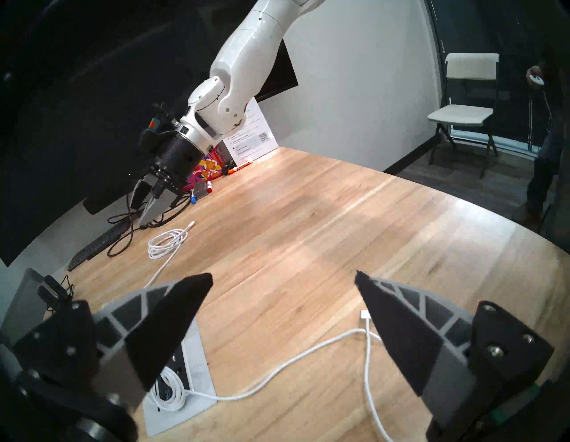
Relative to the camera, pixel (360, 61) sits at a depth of 125.0 centimetres.
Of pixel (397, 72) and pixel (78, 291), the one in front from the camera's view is pixel (78, 291).
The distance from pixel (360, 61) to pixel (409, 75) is 55.8 centimetres.
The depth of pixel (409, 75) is 148.7 centimetres.
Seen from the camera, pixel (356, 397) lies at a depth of 19.4 centimetres.
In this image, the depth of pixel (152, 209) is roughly 33.9 centimetres.
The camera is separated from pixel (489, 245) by 26.1 centimetres.
